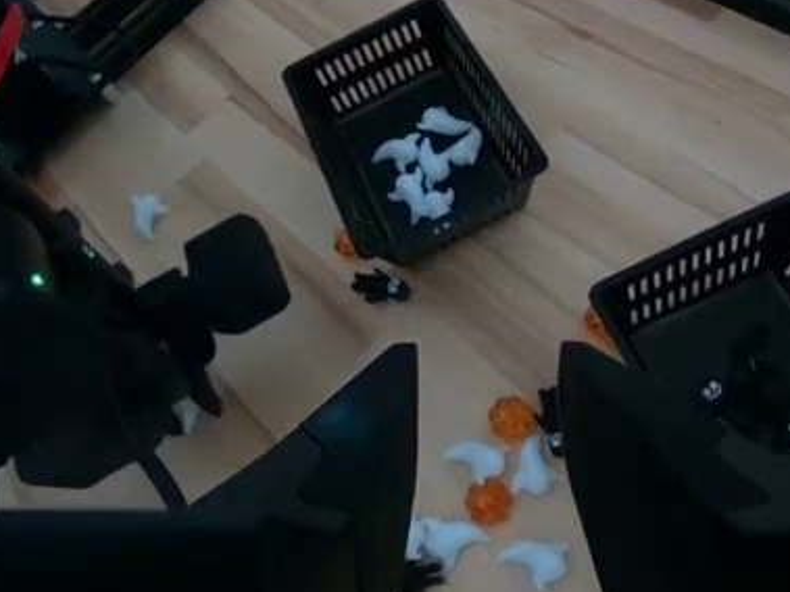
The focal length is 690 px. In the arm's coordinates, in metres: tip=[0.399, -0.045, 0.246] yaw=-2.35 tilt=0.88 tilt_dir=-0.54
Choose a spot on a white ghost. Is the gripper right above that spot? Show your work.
White ghost: pixel (538, 555)
Spot straight below the gripper: (593, 526)
Gap right in the image ≈ -0.026 m
Gap up in the image ≈ -0.013 m
Image right, in the arm's axes = (cos(yaw), sin(yaw)) = (cos(-2.35), sin(-2.35)) = (-0.703, -0.711)
Image up, in the arm's axes = (-sin(yaw), cos(yaw)) = (0.711, -0.703)
Move = gap right × image right + gap up × image up = -0.026 × (-0.703, -0.711) + (-0.013) × (0.711, -0.703) = (0.009, 0.028) m
New position = tip + move = (0.399, -0.045) + (0.009, 0.028) = (0.408, -0.017) m
Length of the move = √(0.009² + 0.028²) = 0.029 m
Lined up (within 0.02 m)? 0.029 ≥ 0.02, so no
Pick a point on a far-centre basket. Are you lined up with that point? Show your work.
Far-centre basket: pixel (405, 67)
Spot straight below the gripper: (593, 526)
Gap right in the image ≈ -0.092 m
Gap up in the image ≈ 0.290 m
Image right, in the arm's axes = (cos(yaw), sin(yaw)) = (cos(-2.35), sin(-2.35)) = (-0.703, -0.711)
Image up, in the arm's axes = (-sin(yaw), cos(yaw)) = (0.711, -0.703)
Move = gap right × image right + gap up × image up = -0.092 × (-0.703, -0.711) + 0.290 × (0.711, -0.703) = (0.271, -0.138) m
New position = tip + move = (0.399, -0.045) + (0.271, -0.138) = (0.670, -0.183) m
Length of the move = √(0.271² + (-0.138)²) = 0.304 m
Lined up (within 0.02 m)? 0.304 ≥ 0.02, so no
